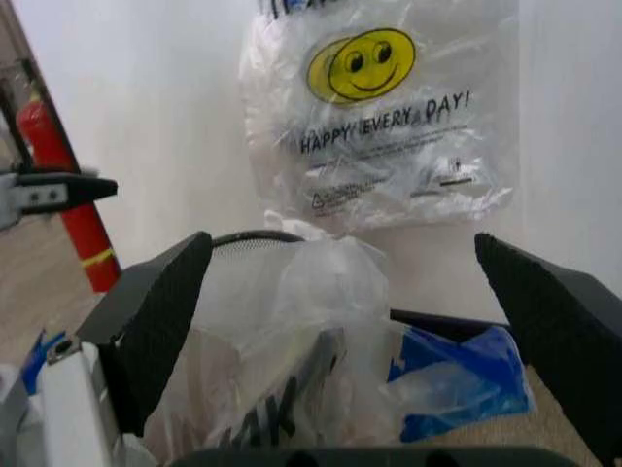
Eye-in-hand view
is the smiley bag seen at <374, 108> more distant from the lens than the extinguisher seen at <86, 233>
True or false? false
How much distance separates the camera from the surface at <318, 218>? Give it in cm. About 45.6 cm from the camera.
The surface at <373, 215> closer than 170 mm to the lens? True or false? false
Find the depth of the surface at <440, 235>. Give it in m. Roughly 0.449 m from the viewpoint.
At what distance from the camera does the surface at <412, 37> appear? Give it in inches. Somewhere near 14.6 in.
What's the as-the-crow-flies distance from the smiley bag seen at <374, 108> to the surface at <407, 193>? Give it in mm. The distance is about 94 mm.
